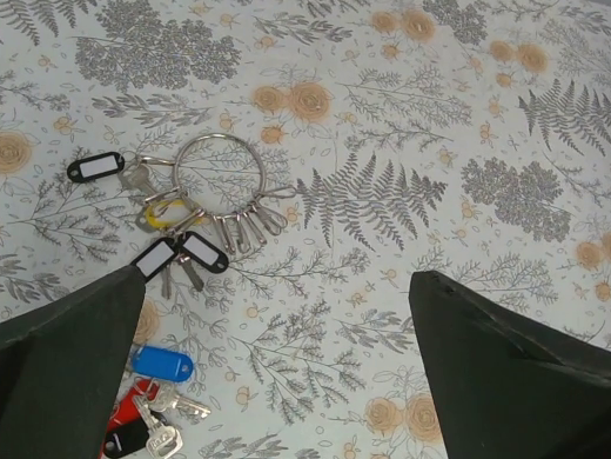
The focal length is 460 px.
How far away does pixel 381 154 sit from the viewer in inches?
18.17

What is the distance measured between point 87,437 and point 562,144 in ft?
1.83

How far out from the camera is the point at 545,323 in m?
0.46

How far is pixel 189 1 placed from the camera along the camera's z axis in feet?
1.50

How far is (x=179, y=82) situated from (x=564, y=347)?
41.5 cm

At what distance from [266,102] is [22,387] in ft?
1.30

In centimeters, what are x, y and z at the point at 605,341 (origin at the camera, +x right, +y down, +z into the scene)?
(29.9, 11.2, 46.6)

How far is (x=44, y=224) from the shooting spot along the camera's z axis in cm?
36.6

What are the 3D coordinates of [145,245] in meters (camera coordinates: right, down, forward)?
(-0.136, 0.013, 0.382)

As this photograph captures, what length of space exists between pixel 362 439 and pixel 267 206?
0.21m

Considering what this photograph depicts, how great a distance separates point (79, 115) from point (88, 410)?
1.170 feet

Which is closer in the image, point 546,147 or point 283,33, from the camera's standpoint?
point 283,33

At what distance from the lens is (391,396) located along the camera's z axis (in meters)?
0.40

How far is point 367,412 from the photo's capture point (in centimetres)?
39.1

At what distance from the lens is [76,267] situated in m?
0.36

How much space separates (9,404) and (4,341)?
0.01 meters

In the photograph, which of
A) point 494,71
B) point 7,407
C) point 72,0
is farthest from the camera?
point 494,71

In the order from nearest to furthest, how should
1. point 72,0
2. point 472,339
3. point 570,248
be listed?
point 472,339
point 72,0
point 570,248

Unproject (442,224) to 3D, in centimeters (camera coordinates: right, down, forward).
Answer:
(13.5, -0.5, 45.7)

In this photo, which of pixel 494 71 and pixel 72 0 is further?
pixel 494 71

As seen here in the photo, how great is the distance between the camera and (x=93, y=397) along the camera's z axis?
11.0cm

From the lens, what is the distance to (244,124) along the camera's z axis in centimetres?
43.4
